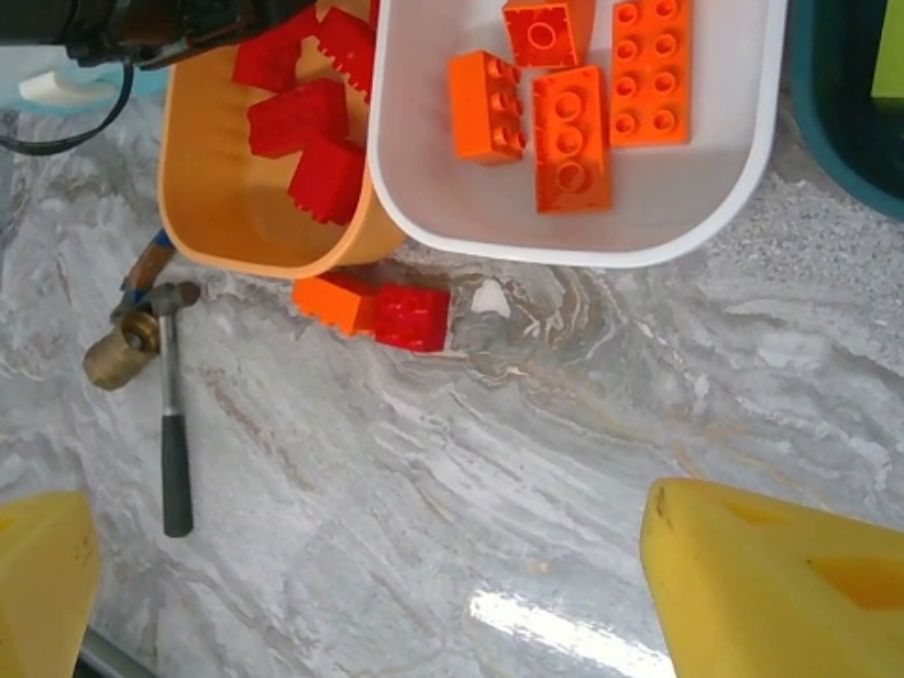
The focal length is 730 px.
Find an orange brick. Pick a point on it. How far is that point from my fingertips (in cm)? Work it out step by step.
Where the fingertips would meet: at (368, 521), depth ≈ 9.3 cm
Orange brick: at (483, 83), depth ≈ 33.1 cm
Forward = object depth - fingertip depth = 33.1 - 9.3 = 23.8 cm
Right of the fingertips ≈ 5.5 cm
Down from the fingertips ≈ -10.8 cm
Distance = sqrt(forward^2 + right^2 + down^2) = sqrt(23.8^2 + 5.5^2 + (-10.8)^2) = 26.7 cm
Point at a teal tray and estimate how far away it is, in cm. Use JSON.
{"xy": [891, 160], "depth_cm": 25.8}
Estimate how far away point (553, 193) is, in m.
0.33
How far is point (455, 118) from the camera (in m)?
0.34
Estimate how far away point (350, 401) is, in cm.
41.7
